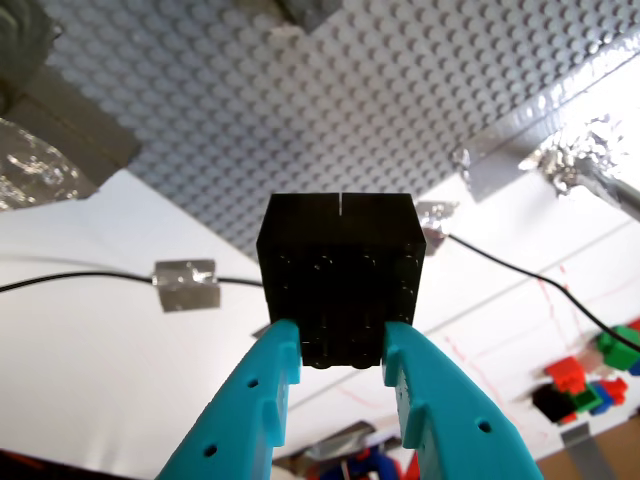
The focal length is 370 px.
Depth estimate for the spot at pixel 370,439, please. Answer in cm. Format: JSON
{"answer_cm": 40.7}
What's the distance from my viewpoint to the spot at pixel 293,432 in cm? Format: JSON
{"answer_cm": 35.7}
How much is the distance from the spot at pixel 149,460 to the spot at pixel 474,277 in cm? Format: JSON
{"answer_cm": 31.6}
